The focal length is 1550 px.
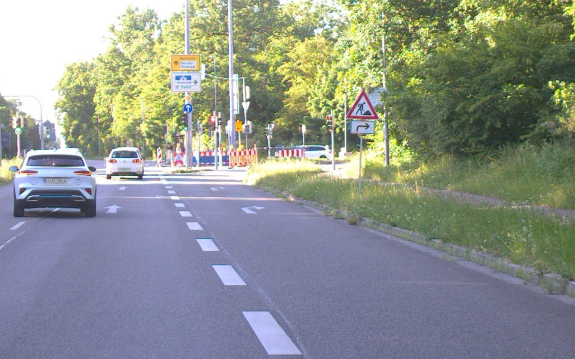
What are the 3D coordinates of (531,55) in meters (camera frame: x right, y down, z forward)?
(7.87, -3.97, 50.14)

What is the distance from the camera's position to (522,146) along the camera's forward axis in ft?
165

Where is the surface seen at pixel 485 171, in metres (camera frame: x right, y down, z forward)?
(6.38, -0.27, 50.16)

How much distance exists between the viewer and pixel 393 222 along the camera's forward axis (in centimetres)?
3043

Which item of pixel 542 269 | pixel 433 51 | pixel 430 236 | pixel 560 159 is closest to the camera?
pixel 542 269

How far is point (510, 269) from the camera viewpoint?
1953 cm

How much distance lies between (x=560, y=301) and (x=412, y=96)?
1615 inches

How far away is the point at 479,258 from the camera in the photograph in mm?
21670

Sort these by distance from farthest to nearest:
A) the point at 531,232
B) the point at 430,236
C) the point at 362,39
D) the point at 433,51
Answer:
the point at 362,39, the point at 433,51, the point at 430,236, the point at 531,232

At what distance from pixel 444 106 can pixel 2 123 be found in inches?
1119

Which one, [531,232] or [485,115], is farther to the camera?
[485,115]

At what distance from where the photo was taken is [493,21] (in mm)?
55169

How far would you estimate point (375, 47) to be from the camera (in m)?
62.0

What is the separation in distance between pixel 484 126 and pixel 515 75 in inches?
74.9

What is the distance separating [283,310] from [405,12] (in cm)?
4605

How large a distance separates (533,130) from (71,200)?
21.5m

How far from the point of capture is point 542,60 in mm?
49880

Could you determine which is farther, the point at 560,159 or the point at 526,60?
the point at 526,60

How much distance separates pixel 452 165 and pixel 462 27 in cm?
690

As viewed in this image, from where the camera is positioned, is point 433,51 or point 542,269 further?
point 433,51

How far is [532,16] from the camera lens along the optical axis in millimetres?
53801

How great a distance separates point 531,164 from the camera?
42.1m

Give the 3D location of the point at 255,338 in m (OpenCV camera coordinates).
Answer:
(-0.26, 1.29, 12.64)
